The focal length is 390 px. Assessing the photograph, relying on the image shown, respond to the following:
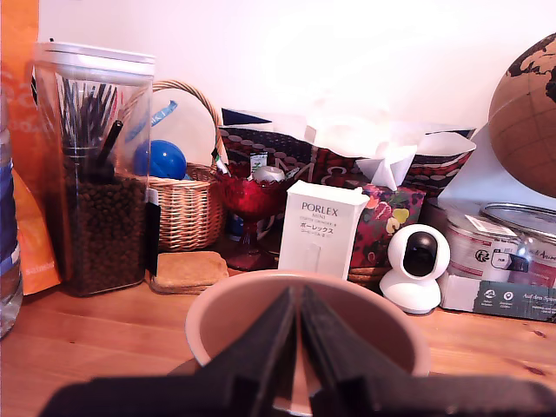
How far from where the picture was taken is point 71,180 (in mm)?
353

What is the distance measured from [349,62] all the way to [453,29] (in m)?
0.153

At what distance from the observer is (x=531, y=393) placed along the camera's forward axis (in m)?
0.053

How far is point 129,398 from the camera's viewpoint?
5.5 centimetres

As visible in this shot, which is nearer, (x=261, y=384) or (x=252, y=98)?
(x=261, y=384)

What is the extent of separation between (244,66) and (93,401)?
615 millimetres

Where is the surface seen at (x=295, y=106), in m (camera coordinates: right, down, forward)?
(0.023, -0.160, 0.624)

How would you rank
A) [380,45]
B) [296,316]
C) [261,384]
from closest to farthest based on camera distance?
[261,384], [296,316], [380,45]

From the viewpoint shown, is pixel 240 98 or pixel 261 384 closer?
pixel 261 384

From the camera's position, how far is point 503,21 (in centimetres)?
56.2

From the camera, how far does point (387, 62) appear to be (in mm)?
593

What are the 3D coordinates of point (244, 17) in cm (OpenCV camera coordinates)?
(-5.6, -28.7, 59.8)

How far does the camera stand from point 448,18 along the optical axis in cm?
56.8

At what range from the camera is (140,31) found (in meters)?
0.619

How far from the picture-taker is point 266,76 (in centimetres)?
61.7

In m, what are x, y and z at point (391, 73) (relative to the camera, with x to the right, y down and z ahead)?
(0.166, -0.202, 0.596)

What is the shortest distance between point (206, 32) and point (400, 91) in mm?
312

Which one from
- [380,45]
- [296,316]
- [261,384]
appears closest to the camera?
[261,384]

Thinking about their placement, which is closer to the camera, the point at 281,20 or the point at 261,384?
the point at 261,384

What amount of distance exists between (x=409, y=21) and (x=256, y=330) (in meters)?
0.595

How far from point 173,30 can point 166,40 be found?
0.018 meters

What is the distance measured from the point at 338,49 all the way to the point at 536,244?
1.235 feet

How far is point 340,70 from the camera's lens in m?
0.603
